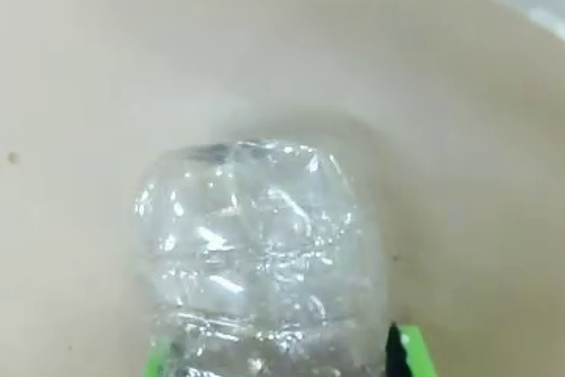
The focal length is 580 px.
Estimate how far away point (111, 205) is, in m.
0.16
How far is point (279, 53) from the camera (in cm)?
14.6
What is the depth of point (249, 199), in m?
0.13
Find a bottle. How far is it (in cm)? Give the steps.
Location: (257, 232)
Edges: (166, 358), (386, 338)
Apparent size = √((386 − 166)² + (358 − 338)²) = 221 px
True size ≈ 5.3 cm
Distance from the camera = focal length × true size / apparent size = 580 × 5.3 / 221 = 13.9 cm
